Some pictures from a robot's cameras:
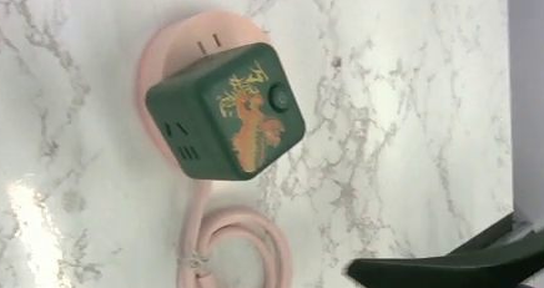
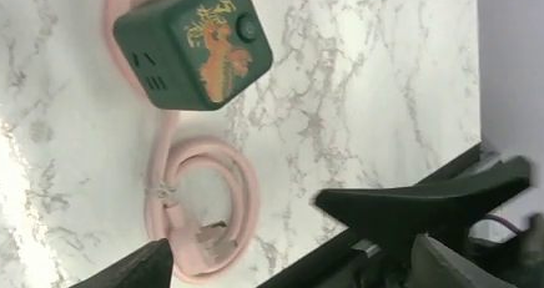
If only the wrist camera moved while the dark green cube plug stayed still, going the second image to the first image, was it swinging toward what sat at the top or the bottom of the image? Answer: The top.
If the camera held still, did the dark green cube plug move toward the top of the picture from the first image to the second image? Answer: Yes.
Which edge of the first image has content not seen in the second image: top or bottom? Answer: Top.
